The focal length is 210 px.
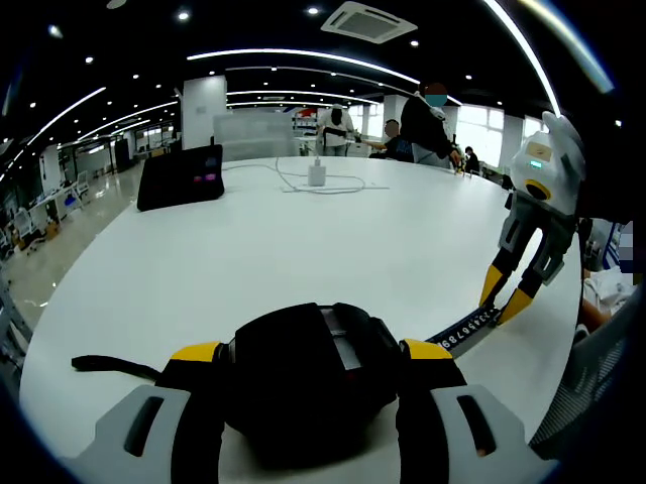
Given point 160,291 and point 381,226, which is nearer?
point 160,291

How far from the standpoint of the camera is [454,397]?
48 mm

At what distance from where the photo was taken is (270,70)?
3844 mm

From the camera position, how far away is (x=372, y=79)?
3994 mm

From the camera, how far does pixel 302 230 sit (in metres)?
0.331

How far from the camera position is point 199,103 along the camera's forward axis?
3.617m

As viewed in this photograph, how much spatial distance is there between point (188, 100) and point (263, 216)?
545.7cm

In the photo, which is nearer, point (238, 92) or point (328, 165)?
point (328, 165)

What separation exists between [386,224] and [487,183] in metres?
1.487

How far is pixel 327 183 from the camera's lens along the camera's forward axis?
60.0 cm

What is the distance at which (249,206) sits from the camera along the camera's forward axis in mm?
416

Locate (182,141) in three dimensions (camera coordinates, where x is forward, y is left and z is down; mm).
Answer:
(3973, 3320, -2533)

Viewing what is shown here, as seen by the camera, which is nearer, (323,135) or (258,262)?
(258,262)

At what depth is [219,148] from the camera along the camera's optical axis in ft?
1.477

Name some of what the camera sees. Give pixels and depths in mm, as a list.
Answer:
- black tape measure case (308, 368): 67 mm

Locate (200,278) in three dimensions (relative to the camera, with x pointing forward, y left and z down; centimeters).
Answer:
(21.8, 13.6, 3.8)

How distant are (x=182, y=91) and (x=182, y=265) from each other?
5832mm

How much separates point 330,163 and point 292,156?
36.3 centimetres
